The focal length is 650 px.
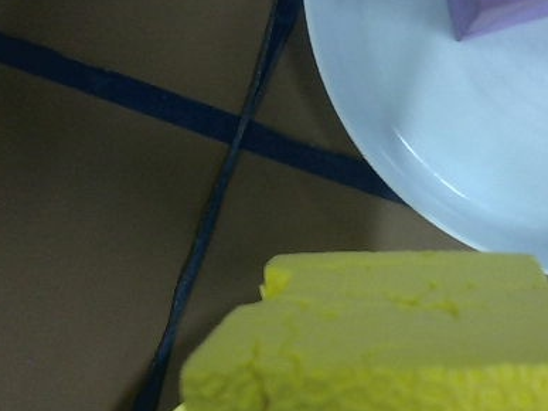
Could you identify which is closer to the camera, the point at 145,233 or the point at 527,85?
the point at 527,85

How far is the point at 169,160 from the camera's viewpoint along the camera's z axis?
9.05 inches

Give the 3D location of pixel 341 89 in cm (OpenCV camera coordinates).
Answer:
(2.1, -3.6, 20.4)

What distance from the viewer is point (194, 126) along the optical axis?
8.94 inches

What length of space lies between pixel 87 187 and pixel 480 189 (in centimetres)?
13.5

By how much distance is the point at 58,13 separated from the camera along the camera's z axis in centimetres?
22.9

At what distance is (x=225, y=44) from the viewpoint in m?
0.221

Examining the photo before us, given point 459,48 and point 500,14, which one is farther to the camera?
point 459,48

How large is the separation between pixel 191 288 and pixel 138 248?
0.023 m

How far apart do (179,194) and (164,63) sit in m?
0.045

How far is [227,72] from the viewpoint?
222 mm

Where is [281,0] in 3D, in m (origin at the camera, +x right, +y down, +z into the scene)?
(0.002, -0.068, 0.216)

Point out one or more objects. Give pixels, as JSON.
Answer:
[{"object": "cracked yellow foam block", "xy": [395, 393]}]

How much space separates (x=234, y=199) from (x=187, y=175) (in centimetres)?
1.8

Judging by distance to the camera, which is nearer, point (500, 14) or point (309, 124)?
point (500, 14)

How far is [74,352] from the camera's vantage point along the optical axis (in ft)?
0.804

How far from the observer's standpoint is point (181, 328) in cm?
23.8

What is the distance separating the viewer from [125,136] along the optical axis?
231 mm
